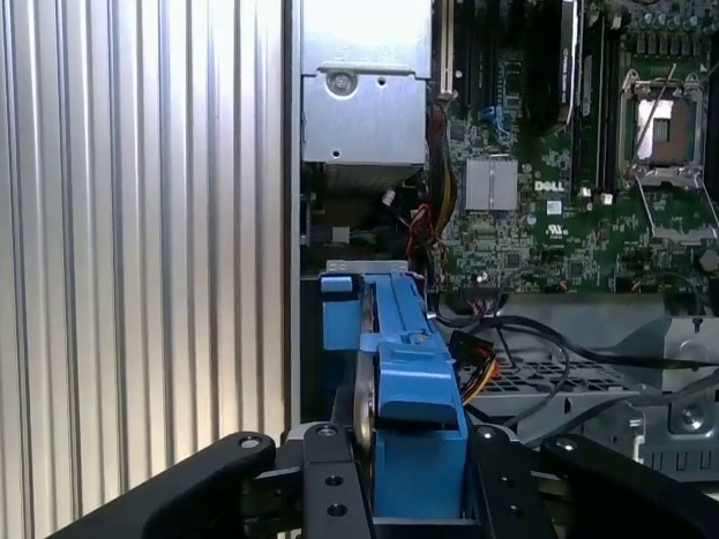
Is distance camera to the disk @ (365, 401) smaller than 7 in? Write 1 for yes and 0 for no. Answer: 1
Which is nearer to us in this shot, pixel (570, 109) or pixel (144, 223)? Answer: Pixel (570, 109).
Depth estimate for pixel (69, 323), please. I need it in inches. Answer: ~15.2 in.
I want to know how far pixel (570, 109) is from the disk @ (365, 401). I need it in inches. Answer: ~11.2 in.
I'd like to know which is nearer the camera: pixel (210, 275) or pixel (456, 476). Answer: Pixel (456, 476).
Give me the range from the camera to pixel (429, 224). I need it in inches. Answer: ~12.7 in.
So how far is pixel (144, 223) from pixel (429, 224) (inches)? Answer: ~9.4 in.
Tell me how far into the scene pixel (25, 154) sits, measured from the camera. I need it in inches. Answer: ~14.7 in.
